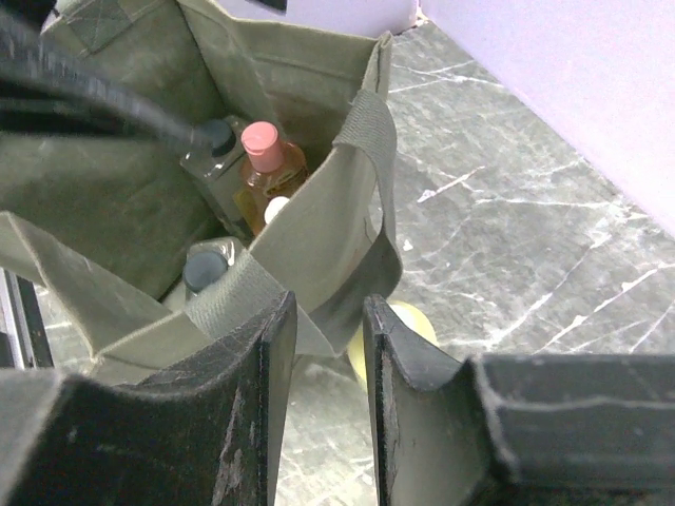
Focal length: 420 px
**Question:** How far away from the fingertips is the bottle located at 272,171?
**Answer:** The distance separating the bottle located at 272,171 from the fingertips is 23.5 cm.

**Question:** How far from the tips of my gripper is the bag located at 101,216?
**Answer:** The bag located at 101,216 is located 31.7 cm from the end effector's fingertips.

